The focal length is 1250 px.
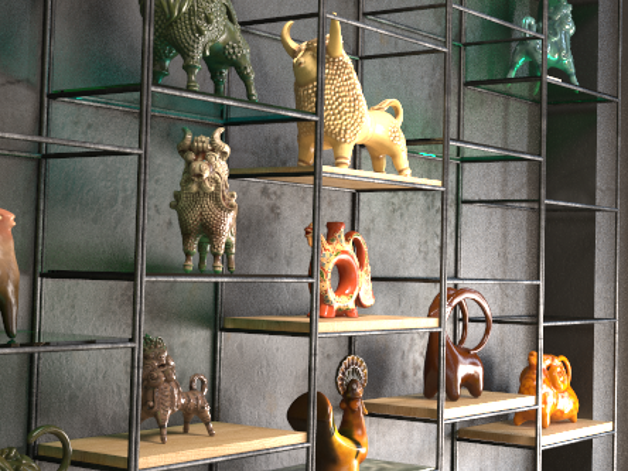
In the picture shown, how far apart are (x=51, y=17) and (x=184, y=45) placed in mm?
253

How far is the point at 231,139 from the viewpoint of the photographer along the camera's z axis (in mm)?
2793

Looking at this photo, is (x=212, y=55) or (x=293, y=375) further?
(x=293, y=375)

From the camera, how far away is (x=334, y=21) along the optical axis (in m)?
2.71

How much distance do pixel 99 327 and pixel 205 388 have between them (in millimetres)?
243

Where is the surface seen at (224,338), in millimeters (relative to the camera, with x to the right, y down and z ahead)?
(-196, 227, 2781)

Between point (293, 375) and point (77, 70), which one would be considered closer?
point (77, 70)

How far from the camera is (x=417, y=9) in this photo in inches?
121

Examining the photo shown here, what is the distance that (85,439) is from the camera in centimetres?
244

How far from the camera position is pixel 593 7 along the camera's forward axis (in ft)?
12.7

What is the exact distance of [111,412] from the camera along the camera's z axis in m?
2.52

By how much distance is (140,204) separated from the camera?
2.20m

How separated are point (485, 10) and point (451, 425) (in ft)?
3.99

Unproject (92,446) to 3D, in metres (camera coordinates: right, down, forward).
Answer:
(-0.41, 0.39, 2.35)

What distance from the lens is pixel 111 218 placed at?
251 centimetres

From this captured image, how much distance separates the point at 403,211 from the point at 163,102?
1.05 m

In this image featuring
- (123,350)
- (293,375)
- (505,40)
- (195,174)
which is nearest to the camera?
(195,174)

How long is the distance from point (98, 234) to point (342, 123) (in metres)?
0.61

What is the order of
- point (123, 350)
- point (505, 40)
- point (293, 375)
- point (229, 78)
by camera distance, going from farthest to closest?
point (505, 40), point (293, 375), point (229, 78), point (123, 350)

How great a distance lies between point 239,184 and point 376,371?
0.71 meters

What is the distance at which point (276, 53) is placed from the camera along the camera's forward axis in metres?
2.91

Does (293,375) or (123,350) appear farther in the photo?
(293,375)

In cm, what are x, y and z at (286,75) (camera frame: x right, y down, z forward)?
(-6, -38, 294)
